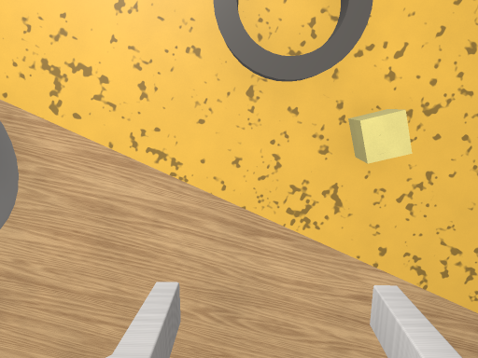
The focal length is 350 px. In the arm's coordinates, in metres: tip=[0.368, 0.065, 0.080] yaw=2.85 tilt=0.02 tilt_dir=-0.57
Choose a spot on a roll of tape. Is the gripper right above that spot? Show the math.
Roll of tape: at (292, 65)
Spot straight below the gripper: (262, 186)
Error right in the picture ≈ 0.019 m
Error up in the picture ≈ 0.093 m
Picture right, in the arm's axes = (cos(yaw), sin(yaw)) = (cos(2.85), sin(2.85)) = (-0.958, 0.287)
Picture up, in the arm's axes = (-sin(yaw), cos(yaw)) = (-0.287, -0.958)
Move = error right * picture right + error up * picture up = 0.019 * (-0.958, 0.287) + 0.093 * (-0.287, -0.958) = (-0.045, -0.084) m
Target = tip + move = (0.368, 0.065) + (-0.045, -0.084) = (0.323, -0.019) m
Distance to move = sqrt((-0.045)^2 + (-0.084)^2) = 0.095 m
Lined up (within 0.02 m)? 0.095 >= 0.02, so no
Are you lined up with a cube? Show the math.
Cube: at (380, 135)
Spot straight below the gripper: (262, 186)
Error right in the picture ≈ 0.081 m
Error up in the picture ≈ 0.045 m
Picture right, in the arm's axes = (cos(yaw), sin(yaw)) = (cos(2.85), sin(2.85)) = (-0.958, 0.287)
Picture up, in the arm's axes = (-sin(yaw), cos(yaw)) = (-0.287, -0.958)
Move = error right * picture right + error up * picture up = 0.081 * (-0.958, 0.287) + 0.045 * (-0.287, -0.958) = (-0.091, -0.020) m
Target = tip + move = (0.368, 0.065) + (-0.091, -0.020) = (0.277, 0.045) m
Distance to move = sqrt((-0.091)^2 + (-0.020)^2) = 0.093 m
Lined up (within 0.02 m)? 0.093 >= 0.02, so no
